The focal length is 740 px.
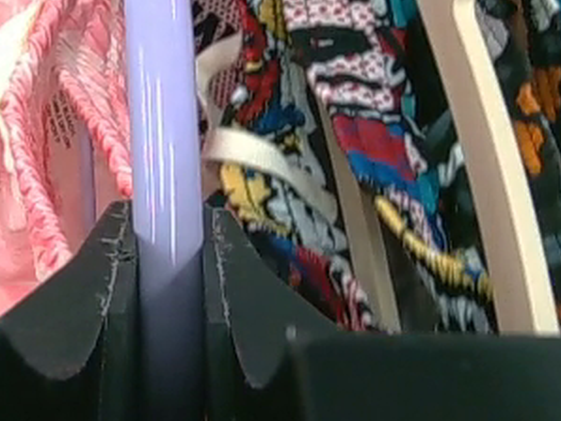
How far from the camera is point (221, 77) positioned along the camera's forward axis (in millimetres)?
316

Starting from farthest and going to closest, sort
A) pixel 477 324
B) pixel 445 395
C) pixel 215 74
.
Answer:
pixel 215 74 → pixel 477 324 → pixel 445 395

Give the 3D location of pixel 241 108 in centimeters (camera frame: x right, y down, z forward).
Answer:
(-1.6, -4.1, 29.2)

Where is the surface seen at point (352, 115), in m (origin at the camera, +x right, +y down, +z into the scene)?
(0.026, -0.035, 0.273)

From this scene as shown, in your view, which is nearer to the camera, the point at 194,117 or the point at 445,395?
the point at 445,395

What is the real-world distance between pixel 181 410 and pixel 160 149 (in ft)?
0.131

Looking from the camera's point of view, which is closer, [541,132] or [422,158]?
[541,132]

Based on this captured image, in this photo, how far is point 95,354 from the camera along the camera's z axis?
0.245ft

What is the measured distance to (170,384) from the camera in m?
0.113

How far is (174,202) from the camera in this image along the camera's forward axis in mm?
116

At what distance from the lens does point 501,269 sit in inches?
7.97

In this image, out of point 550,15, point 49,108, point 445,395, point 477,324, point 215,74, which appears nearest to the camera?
point 445,395

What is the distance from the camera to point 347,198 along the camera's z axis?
301mm

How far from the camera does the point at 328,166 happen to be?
0.325 metres

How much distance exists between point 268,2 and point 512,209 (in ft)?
0.509

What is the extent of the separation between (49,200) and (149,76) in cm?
7.5

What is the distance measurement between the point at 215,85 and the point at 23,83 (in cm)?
13.8

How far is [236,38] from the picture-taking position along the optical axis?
319 mm

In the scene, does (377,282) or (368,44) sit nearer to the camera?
(377,282)

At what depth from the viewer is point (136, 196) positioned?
118 mm

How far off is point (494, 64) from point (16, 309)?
23.4 cm

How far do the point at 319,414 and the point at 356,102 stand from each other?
0.828 ft

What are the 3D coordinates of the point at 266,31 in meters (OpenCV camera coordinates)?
(-0.006, -0.075, 0.305)
